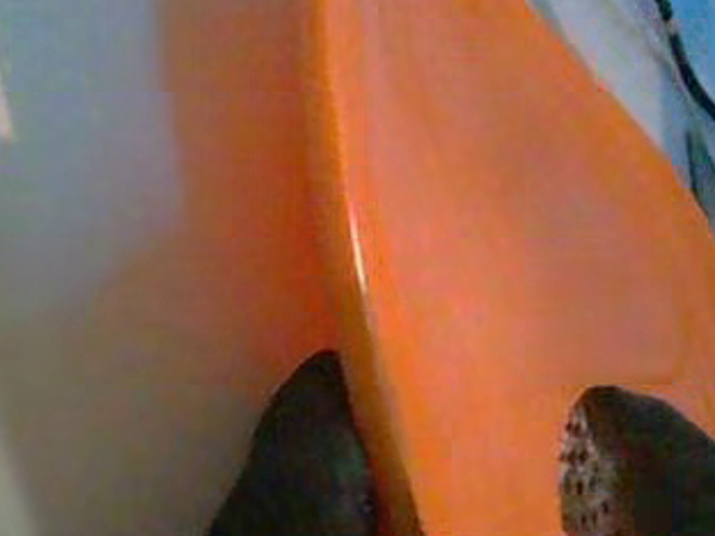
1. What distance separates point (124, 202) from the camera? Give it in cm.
I'd say 10.1 cm.
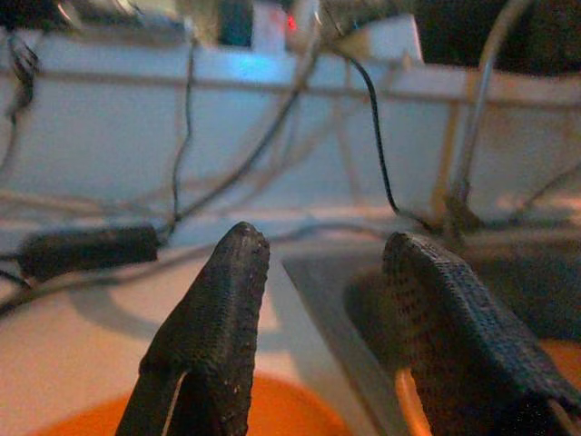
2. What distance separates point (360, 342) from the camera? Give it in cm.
I'd say 30.2 cm.
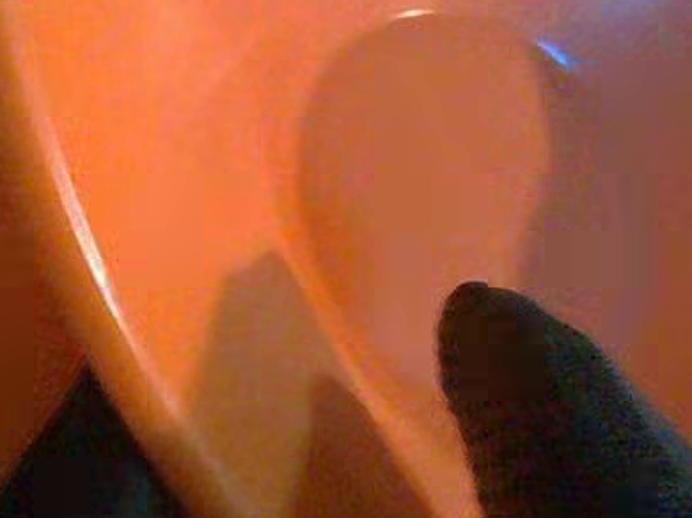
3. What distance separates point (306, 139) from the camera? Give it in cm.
I'd say 12.4 cm.
